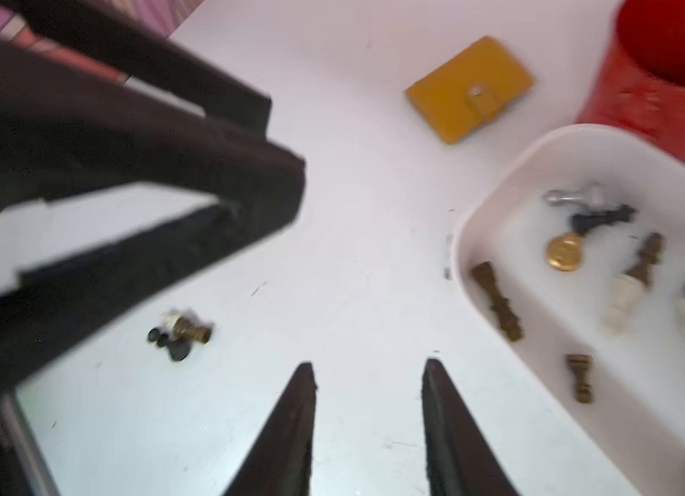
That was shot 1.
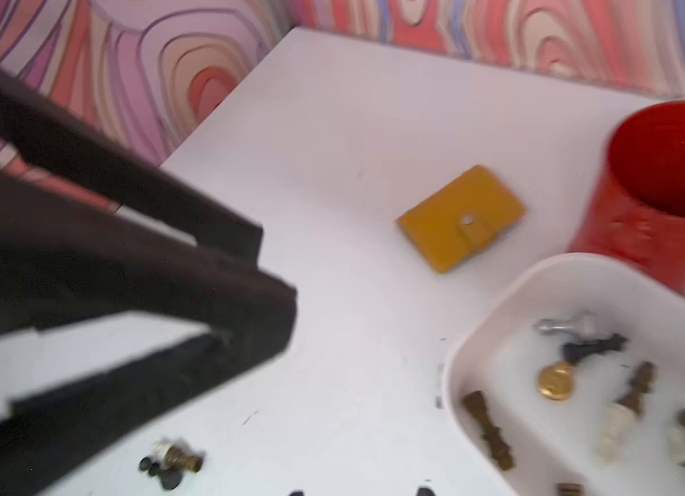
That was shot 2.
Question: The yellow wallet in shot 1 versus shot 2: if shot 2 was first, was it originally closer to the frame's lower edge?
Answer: yes

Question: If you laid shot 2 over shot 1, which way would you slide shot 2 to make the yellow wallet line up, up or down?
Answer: up

